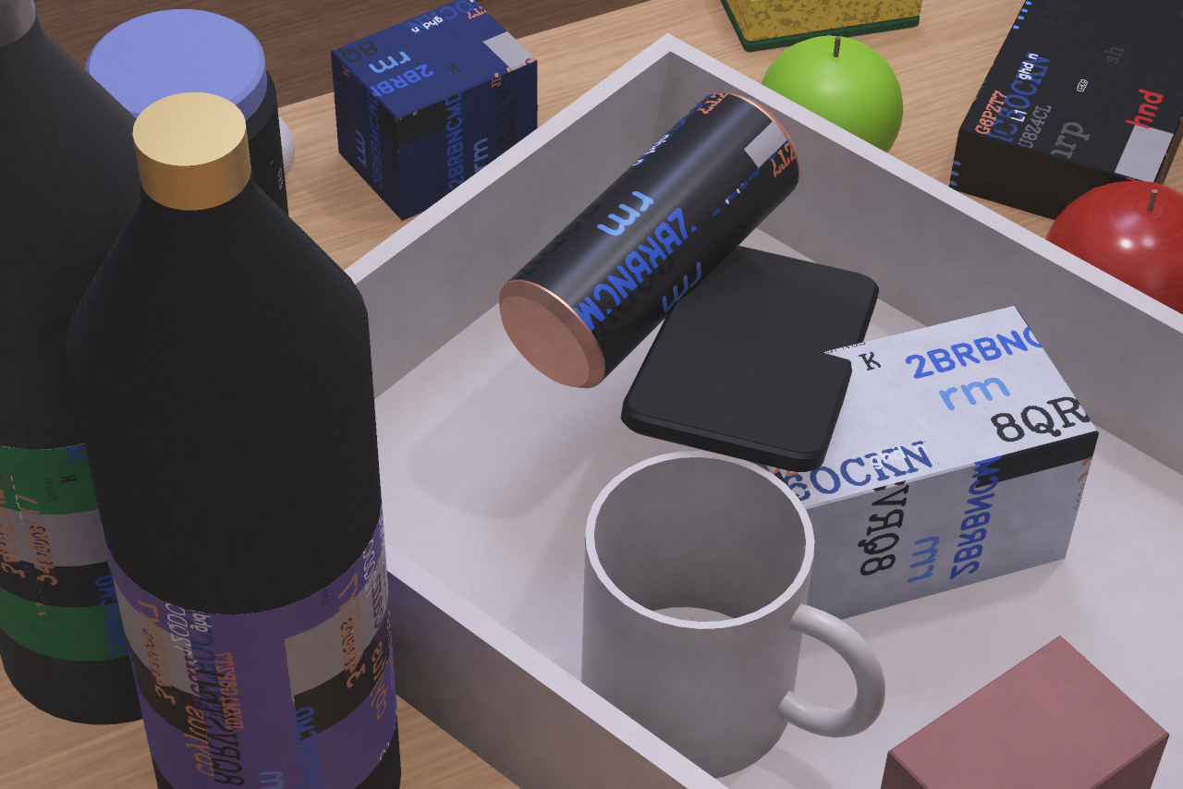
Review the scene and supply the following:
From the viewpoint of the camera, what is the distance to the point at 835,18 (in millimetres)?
1135

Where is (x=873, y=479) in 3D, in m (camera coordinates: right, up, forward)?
(0.103, -0.031, 0.847)

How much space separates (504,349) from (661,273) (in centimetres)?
12.0

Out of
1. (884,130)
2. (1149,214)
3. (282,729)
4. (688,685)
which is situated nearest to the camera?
(282,729)

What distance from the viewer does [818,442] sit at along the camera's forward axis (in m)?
0.831

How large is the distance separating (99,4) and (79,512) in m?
1.956

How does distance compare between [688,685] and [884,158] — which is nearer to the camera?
[688,685]

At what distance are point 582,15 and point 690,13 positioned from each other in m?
1.496

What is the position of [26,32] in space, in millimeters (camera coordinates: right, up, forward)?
(-164, 105, 671)

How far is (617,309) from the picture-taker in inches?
34.79

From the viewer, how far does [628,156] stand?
1.037 meters

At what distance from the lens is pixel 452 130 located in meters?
1.031

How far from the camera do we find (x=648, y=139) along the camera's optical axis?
41.10 inches

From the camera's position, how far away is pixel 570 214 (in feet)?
3.358

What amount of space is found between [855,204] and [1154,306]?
0.465 ft

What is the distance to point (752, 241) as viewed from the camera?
1042 mm

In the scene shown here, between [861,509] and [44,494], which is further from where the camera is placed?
[861,509]

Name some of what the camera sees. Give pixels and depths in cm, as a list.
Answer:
- mug [711, 569]: 87.7 cm
- box [944, 465]: 85.2 cm
